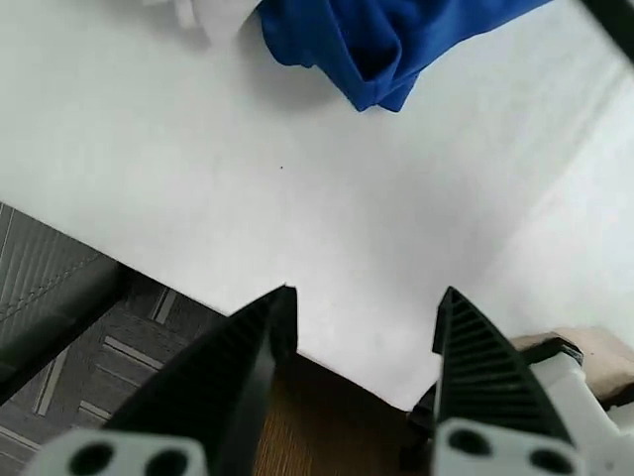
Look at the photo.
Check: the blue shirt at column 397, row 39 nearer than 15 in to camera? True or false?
true

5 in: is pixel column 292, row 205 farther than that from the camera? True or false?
true

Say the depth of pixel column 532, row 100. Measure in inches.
8.2 in

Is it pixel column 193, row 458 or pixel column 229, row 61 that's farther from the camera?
pixel column 229, row 61

